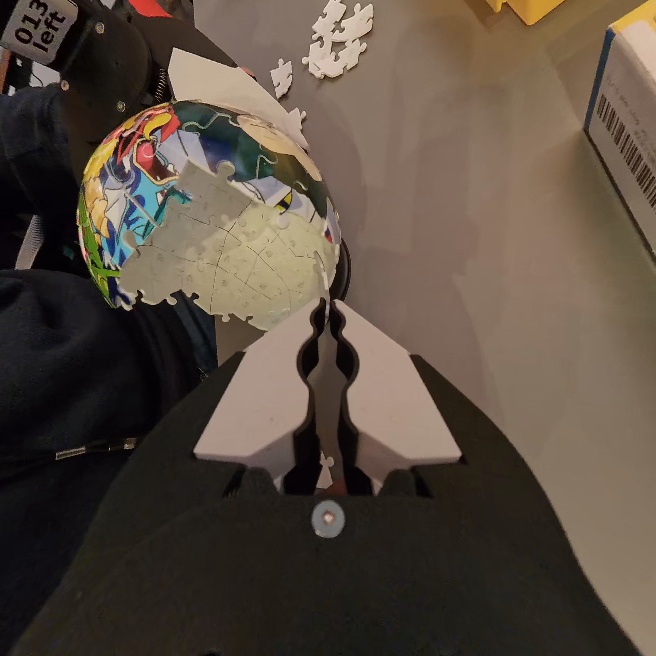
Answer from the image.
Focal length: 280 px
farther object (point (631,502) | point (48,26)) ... point (48,26)
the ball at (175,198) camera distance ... 99mm
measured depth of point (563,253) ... 132mm
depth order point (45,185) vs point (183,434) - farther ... point (45,185)
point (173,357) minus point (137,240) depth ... 194mm
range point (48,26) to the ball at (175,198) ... 157mm
